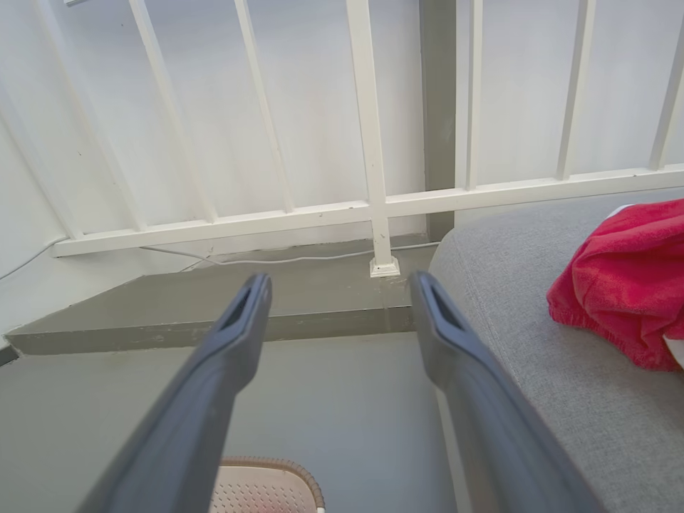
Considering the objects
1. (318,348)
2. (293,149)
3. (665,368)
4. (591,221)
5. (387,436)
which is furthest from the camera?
(293,149)

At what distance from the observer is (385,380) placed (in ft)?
2.204

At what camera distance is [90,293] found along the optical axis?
95.8cm

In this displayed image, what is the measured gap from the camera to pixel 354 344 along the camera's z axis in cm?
76.4

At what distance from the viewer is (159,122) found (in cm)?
92.4

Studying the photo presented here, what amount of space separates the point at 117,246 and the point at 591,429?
3.170ft

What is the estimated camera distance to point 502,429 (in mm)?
62

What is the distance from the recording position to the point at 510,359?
0.290 m

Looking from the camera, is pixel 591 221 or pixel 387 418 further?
pixel 387 418

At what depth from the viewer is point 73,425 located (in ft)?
2.223

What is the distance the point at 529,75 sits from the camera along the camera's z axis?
0.827m

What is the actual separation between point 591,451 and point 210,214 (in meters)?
0.787

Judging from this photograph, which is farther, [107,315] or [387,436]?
[107,315]

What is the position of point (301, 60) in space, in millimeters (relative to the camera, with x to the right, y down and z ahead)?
(-101, -486, 851)

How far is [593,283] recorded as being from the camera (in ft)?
0.708

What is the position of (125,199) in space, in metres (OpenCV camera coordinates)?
(-0.511, -0.133, 0.794)

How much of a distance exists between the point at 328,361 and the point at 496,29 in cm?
82.6

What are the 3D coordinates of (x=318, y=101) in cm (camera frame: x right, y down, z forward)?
(-6.0, -40.1, 89.8)

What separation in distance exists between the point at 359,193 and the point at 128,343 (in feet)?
2.384

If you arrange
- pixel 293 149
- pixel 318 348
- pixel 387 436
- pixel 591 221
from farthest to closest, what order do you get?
pixel 293 149 > pixel 318 348 > pixel 387 436 > pixel 591 221

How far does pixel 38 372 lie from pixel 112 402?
11.52 inches

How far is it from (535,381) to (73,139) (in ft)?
3.470

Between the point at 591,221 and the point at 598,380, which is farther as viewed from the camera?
the point at 591,221
